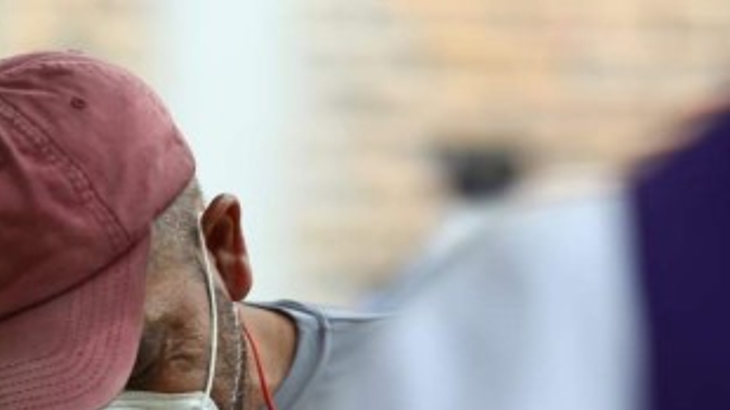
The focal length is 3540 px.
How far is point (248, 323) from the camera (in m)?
2.12
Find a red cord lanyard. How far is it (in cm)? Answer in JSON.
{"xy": [269, 397], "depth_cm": 209.5}
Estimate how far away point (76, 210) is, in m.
2.02
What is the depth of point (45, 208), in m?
2.02
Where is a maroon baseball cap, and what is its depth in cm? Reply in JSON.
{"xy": [29, 236], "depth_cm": 202.3}
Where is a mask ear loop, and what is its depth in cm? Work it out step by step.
Pixel: (210, 305)
Opposite edges: (198, 213), (208, 397)
Size in the image = sqrt((208 - 198)**2 + (397 - 213)**2) = 184 px
Real size ~ 10.9 cm
Depth = focal length * real size / size in the image = 3540 * 10.9 / 184 = 209.7 cm
